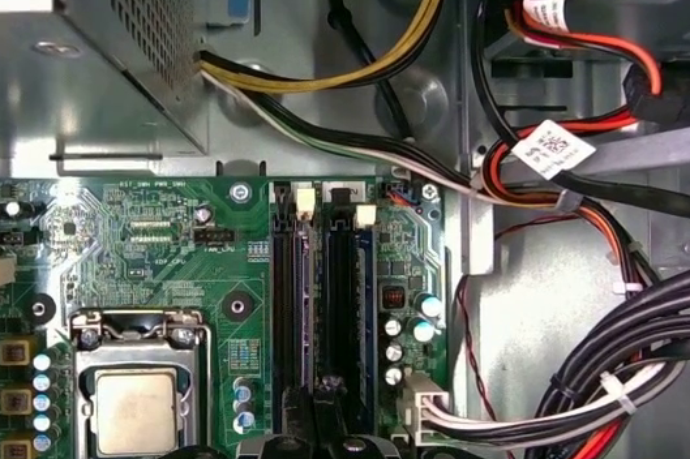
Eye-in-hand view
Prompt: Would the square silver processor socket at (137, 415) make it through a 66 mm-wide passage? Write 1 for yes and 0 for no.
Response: 1

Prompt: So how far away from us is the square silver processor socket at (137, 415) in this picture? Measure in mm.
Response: About 190 mm.

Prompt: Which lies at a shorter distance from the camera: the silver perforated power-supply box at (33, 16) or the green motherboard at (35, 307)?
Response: The silver perforated power-supply box.

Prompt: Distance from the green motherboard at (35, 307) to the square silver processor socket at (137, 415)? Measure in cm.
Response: About 5.6 cm.

